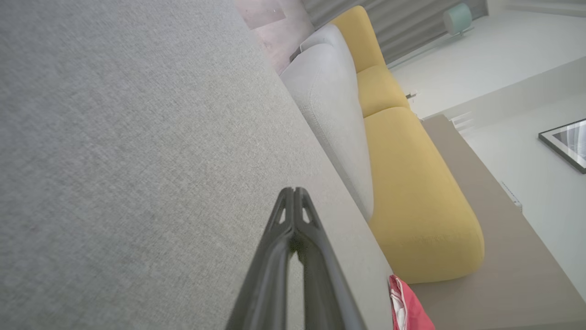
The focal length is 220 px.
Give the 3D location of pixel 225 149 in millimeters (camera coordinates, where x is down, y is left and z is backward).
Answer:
(-22, 59, -195)

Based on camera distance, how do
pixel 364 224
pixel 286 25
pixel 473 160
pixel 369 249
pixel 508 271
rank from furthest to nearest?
1. pixel 286 25
2. pixel 473 160
3. pixel 508 271
4. pixel 364 224
5. pixel 369 249

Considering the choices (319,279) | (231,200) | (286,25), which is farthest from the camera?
(286,25)

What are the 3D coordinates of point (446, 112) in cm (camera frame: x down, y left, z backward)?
(-50.3, -123.4, -177.1)

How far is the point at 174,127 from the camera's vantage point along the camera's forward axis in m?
0.160

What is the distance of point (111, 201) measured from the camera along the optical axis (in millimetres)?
116

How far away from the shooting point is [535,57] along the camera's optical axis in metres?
1.665

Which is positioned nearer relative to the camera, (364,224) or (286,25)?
(364,224)

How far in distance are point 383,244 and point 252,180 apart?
78.2cm

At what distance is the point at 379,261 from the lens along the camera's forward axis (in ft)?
1.687

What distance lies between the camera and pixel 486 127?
1716 mm

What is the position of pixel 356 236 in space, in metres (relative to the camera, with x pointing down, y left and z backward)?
(0.115, -0.119, -0.415)

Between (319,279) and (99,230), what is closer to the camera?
(319,279)

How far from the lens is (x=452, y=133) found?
1546 mm

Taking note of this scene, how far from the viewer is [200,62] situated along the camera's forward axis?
0.205m

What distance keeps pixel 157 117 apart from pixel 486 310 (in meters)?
1.131

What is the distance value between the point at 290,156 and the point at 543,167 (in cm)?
178.3

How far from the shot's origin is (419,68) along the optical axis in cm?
267.4

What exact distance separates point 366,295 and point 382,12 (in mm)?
3786

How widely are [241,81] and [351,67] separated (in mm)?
1996

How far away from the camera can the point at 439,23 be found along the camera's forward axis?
9.787 ft

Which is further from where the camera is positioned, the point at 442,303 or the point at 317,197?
the point at 442,303

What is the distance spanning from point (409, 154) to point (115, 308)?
4.055 feet
